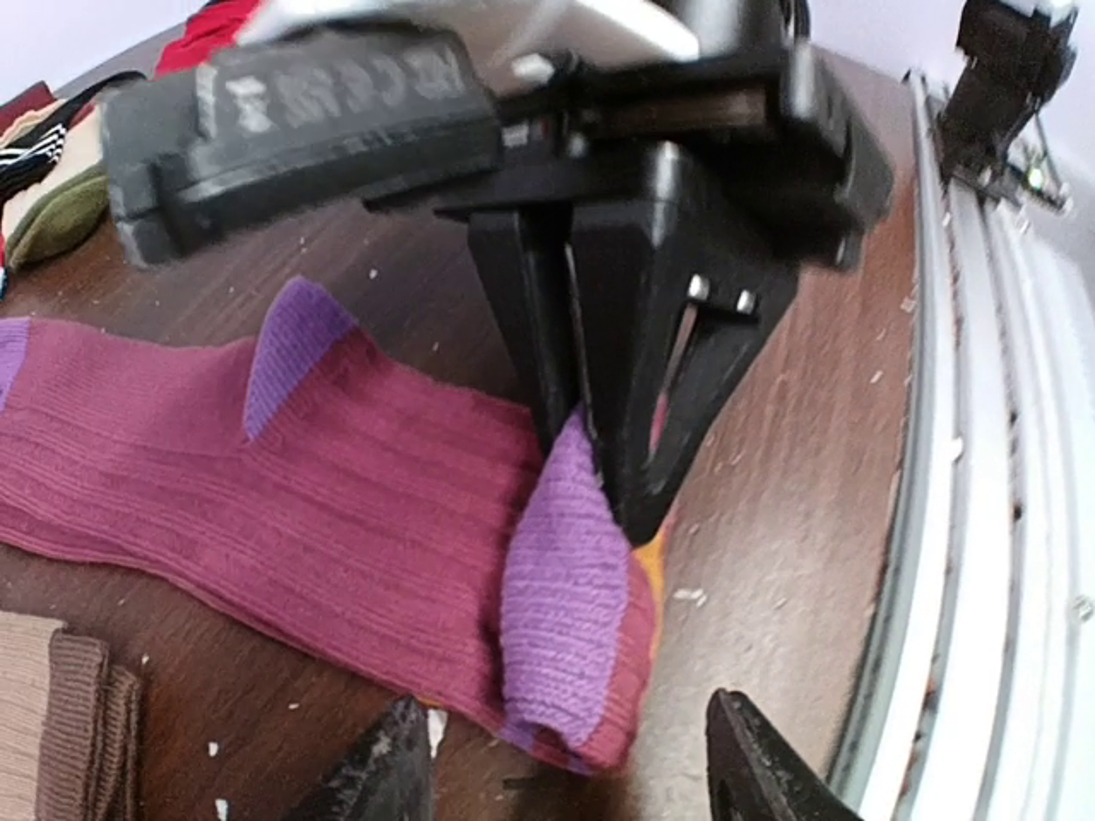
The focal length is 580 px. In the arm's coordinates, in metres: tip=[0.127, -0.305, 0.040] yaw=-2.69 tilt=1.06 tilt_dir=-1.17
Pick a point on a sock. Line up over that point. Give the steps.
Sock: pixel (329, 495)
Where the gripper would land: (567, 723)
Offset right in the picture ≈ -0.061 m
Offset up in the picture ≈ 0.055 m
Picture right, in the arm's axes = (cos(yaw), sin(yaw)) = (cos(-2.69), sin(-2.69)) = (-0.900, -0.436)
Picture up, in the arm's axes = (-sin(yaw), cos(yaw)) = (0.436, -0.900)
Move = offset right * picture right + offset up * picture up = -0.061 * (-0.900, -0.436) + 0.055 * (0.436, -0.900) = (0.079, -0.023) m
New position = tip + move = (0.127, -0.305) + (0.079, -0.023) = (0.206, -0.328) m
Distance to move = sqrt(0.079^2 + (-0.023)^2) = 0.082 m
Lined up before moving (within 0.02 m)? 0.082 >= 0.02, so no
